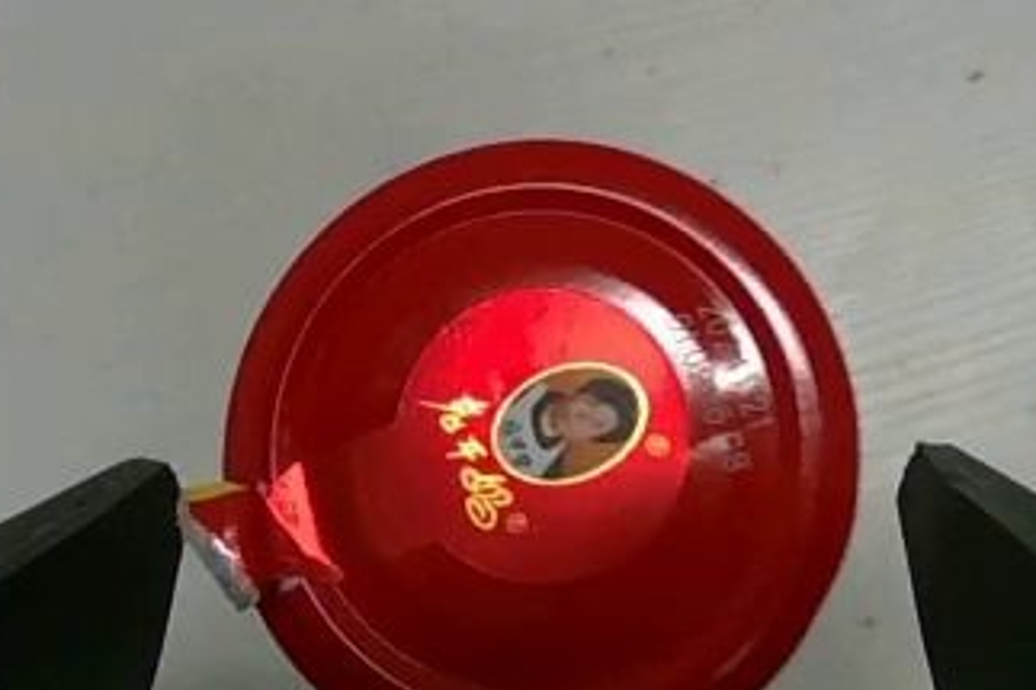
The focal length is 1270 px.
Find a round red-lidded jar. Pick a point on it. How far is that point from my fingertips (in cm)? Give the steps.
Where the fingertips would meet: at (537, 482), depth ≈ 14.9 cm
Round red-lidded jar: at (543, 418), depth ≈ 13.0 cm
Forward = object depth − fingertip depth = 13.0 − 14.9 = -1.9 cm
Right of the fingertips ≈ 0.1 cm
Down from the fingertips ≈ -0.9 cm
Total distance = √(forward² + right² + down²) = √((-1.9)² + 0.1² + (-0.9)²) = 2.1 cm
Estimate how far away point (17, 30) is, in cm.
28.8
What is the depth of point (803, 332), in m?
0.13
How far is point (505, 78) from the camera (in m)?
0.28
